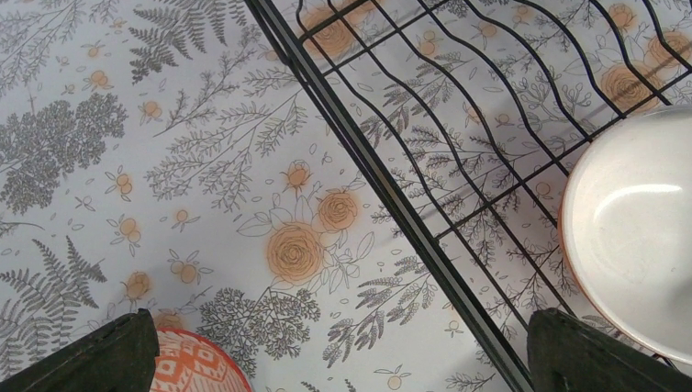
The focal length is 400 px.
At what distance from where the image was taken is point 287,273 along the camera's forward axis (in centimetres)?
27.1

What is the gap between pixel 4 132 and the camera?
31.5 centimetres

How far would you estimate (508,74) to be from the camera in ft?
0.94

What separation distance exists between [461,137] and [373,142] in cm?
6.2

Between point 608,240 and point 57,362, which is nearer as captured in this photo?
point 57,362

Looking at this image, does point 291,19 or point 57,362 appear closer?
point 57,362

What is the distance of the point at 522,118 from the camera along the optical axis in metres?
0.28

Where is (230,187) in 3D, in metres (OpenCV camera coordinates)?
(-0.084, -0.006, 0.287)

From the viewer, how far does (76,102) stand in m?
0.32

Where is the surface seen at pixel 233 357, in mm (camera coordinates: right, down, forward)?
(-75, 107, 262)

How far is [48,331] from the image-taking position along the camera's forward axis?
0.28 metres

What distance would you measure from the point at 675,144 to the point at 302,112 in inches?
8.78

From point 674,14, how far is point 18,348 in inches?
20.68

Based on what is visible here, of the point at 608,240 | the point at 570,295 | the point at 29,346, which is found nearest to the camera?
the point at 608,240

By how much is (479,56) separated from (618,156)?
125 millimetres

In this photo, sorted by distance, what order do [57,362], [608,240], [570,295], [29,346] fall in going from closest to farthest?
[57,362] → [608,240] → [570,295] → [29,346]

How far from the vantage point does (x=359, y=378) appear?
0.832 ft

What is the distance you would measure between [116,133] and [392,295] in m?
0.24

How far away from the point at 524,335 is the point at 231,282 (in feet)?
0.63

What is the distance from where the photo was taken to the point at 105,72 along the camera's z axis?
0.32 m

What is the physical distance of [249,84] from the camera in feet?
1.00

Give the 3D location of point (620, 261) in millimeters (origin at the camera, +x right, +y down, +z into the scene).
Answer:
(157, 37, 232)

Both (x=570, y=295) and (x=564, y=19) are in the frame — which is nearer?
(x=570, y=295)
